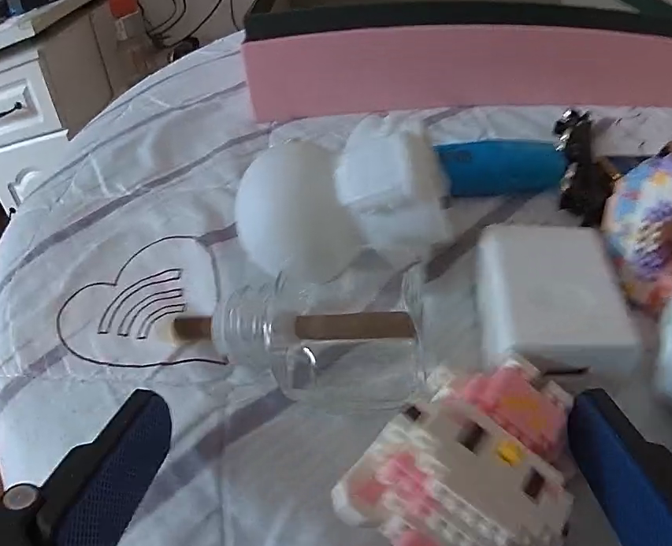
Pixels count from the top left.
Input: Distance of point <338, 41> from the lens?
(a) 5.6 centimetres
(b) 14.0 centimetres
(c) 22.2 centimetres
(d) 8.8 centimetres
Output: (c) 22.2 centimetres
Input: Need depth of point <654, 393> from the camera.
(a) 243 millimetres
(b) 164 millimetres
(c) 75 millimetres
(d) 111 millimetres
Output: (d) 111 millimetres
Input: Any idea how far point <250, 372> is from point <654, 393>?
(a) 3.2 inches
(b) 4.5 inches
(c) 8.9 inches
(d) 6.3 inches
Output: (b) 4.5 inches
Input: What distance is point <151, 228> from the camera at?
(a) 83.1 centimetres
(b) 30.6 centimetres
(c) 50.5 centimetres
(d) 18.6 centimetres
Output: (d) 18.6 centimetres
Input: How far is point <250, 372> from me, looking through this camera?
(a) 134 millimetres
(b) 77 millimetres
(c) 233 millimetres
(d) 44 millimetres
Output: (a) 134 millimetres
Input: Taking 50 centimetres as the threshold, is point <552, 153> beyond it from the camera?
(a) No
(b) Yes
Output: (a) No
